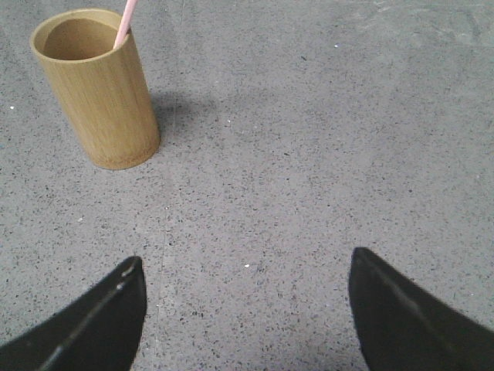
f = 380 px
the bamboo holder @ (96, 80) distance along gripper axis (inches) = 8.3
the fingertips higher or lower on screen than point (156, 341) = higher
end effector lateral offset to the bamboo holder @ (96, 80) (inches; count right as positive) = -4.8
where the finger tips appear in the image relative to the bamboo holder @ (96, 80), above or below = below
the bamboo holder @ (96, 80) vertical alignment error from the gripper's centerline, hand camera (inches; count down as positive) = -1.4
